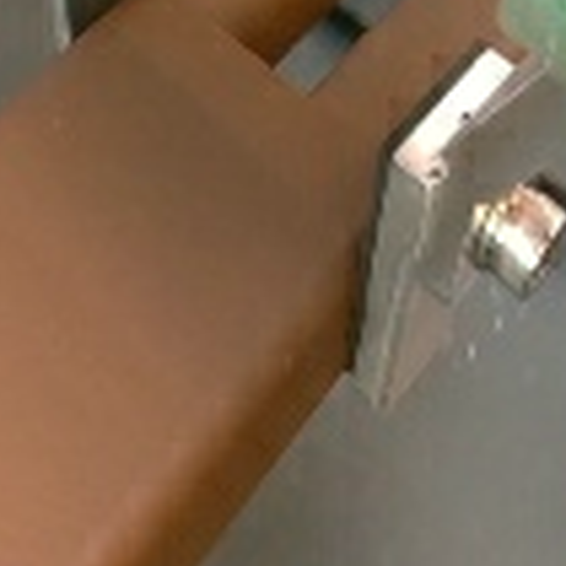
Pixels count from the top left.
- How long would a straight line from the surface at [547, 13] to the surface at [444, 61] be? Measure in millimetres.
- Around 40 mm
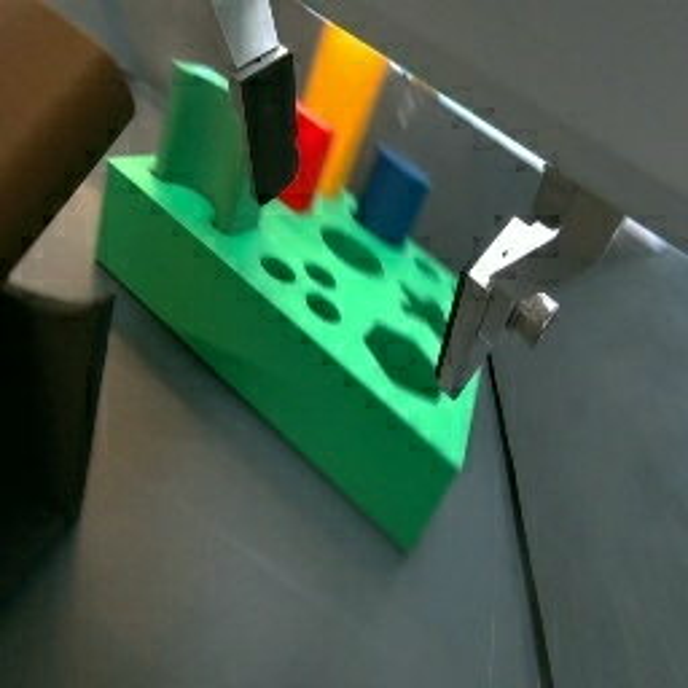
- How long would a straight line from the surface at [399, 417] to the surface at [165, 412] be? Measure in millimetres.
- Around 115 mm
